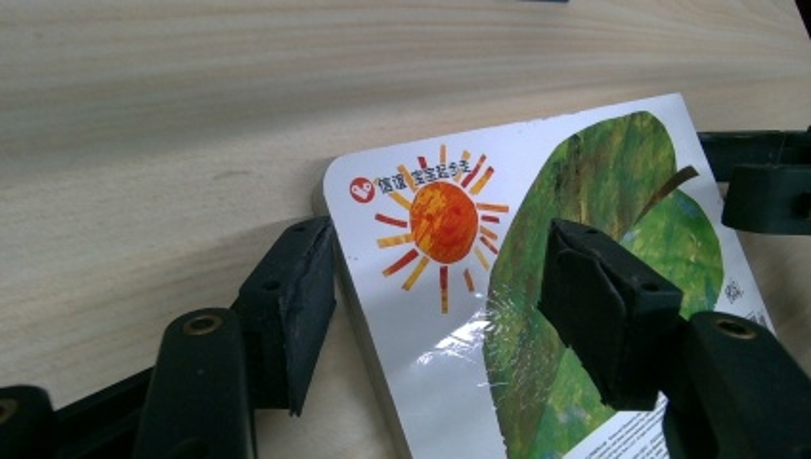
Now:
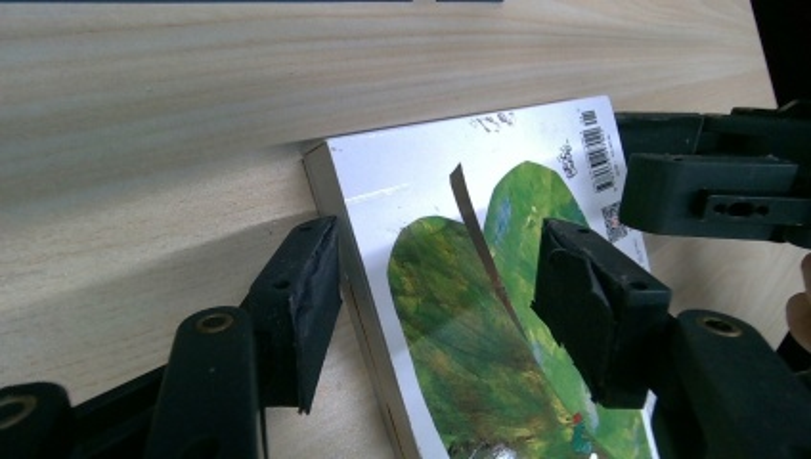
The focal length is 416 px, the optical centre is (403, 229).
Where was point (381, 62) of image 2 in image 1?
[474, 44]
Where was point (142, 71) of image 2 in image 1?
[308, 38]
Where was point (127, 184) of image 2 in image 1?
[299, 118]
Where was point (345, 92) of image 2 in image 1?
[448, 65]
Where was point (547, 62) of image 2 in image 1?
[609, 53]
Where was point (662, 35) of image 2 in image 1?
[713, 37]
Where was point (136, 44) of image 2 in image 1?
[304, 19]
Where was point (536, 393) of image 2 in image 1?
hidden
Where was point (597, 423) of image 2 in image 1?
hidden
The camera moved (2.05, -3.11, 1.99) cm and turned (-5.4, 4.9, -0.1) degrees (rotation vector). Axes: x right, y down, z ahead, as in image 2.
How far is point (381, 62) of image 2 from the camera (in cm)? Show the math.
Match in image 1: (474, 44)
Lens distortion: small
With the camera's turn undone = (474, 44) rotated by (5.4, -4.9, 0.1) degrees = (441, -3)
Disparity in y = -3 − 62 = -65 px
Pixels from centre = -3 − 229 = -232 px
Depth = (focal length × move down − pixels from centre × move ahead) / disparity = (416 × (-3.11) − (-232) × 1.99) / (-65) = (-1293.76 − (-461.68)) / (-65) = -832.08 / (-65) = 12.8 cm
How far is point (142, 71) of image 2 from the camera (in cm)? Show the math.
Match in image 1: (308, 38)
Lens distortion: small
With the camera's turn undone = (308, 38) rotated by (5.4, -4.9, 0.1) degrees = (264, -17)
Disparity in x = 264 − 142 = 122 px
Pixels from centre = 264 − 403 = -139 px
Depth = (focal length × move right − pixels from centre × move ahead) / disparity = (416 × 2.05 − (-139) × 1.99) / 122 = (852.8 − (-276.61)) / 122 = 1129.41 / 122 = 9.3 cm
